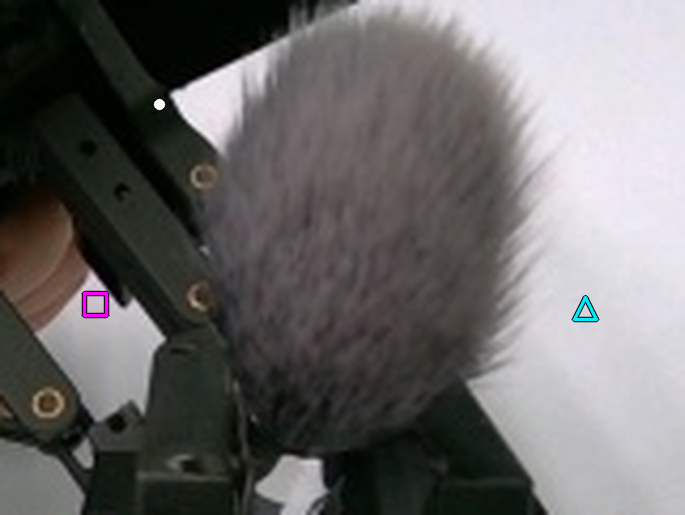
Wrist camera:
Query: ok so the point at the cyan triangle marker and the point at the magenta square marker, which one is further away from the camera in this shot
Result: the point at the magenta square marker
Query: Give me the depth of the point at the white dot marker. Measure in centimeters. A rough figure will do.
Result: 17 cm
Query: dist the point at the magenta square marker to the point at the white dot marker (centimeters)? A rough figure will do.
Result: 22 cm
